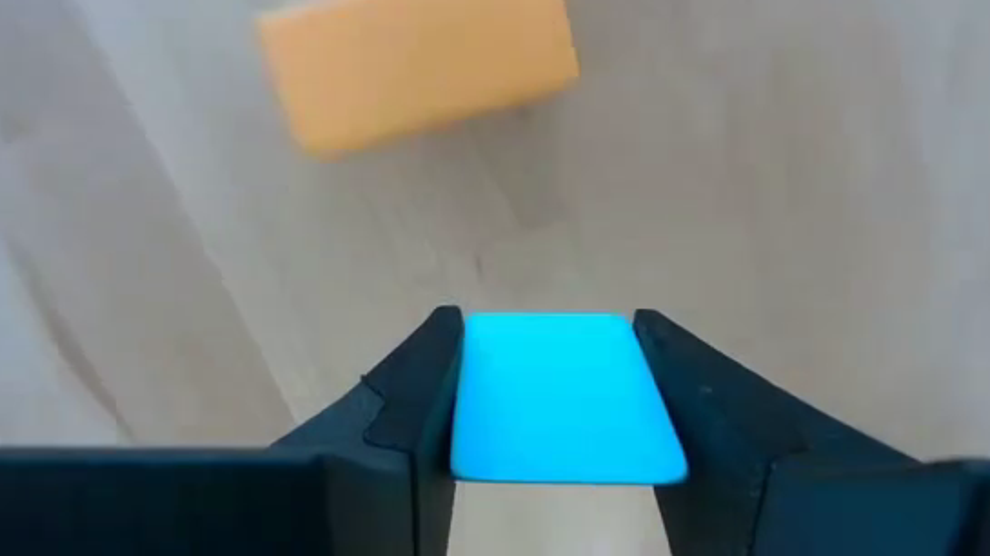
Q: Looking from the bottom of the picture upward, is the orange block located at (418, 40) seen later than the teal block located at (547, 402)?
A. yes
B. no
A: A.
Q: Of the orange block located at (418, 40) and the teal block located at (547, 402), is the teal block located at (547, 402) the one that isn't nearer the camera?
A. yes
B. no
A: B.
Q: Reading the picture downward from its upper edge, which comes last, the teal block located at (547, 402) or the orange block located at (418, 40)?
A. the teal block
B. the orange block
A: A.
